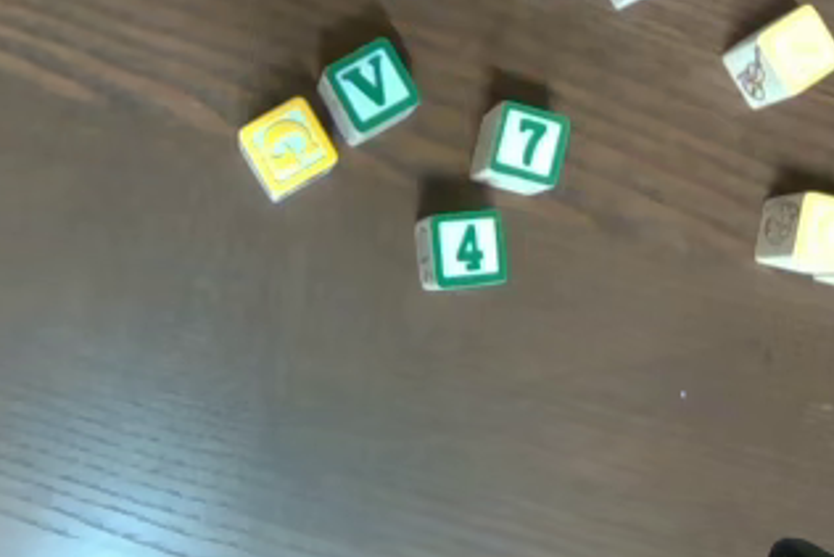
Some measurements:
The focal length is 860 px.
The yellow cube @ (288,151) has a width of 0.033 metres.
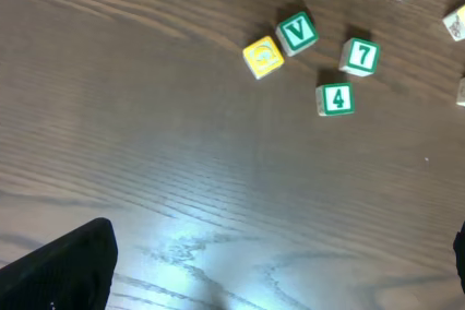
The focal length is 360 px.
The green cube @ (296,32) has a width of 0.035 metres.
